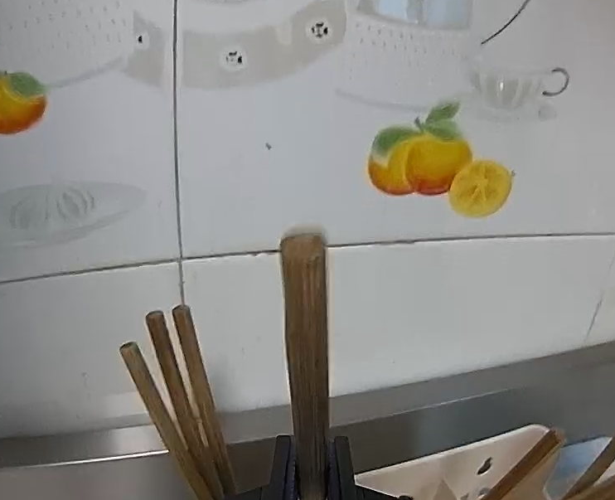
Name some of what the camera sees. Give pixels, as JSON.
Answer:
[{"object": "wooden chopstick", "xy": [305, 351]}]

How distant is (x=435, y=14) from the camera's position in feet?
0.796

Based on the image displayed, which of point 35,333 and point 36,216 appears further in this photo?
point 35,333

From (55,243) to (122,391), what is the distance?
0.334 ft

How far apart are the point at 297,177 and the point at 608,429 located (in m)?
0.420

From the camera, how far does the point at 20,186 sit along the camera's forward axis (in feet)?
0.718

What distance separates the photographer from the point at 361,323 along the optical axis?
0.314m

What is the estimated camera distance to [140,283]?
26.0 cm

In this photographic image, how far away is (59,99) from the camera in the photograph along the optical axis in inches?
8.22

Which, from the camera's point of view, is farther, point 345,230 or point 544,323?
point 544,323

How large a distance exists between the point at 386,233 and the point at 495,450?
0.461 ft

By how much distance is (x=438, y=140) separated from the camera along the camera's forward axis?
10.82 inches

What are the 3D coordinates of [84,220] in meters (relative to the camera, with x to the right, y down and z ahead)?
(-0.110, -0.017, 0.236)

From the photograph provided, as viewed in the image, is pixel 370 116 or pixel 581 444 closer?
pixel 370 116

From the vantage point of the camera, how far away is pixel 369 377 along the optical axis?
0.335m

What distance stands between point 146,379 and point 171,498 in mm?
168

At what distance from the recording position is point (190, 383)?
19.3 centimetres

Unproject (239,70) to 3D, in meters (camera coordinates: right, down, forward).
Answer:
(-0.032, -0.086, 0.230)
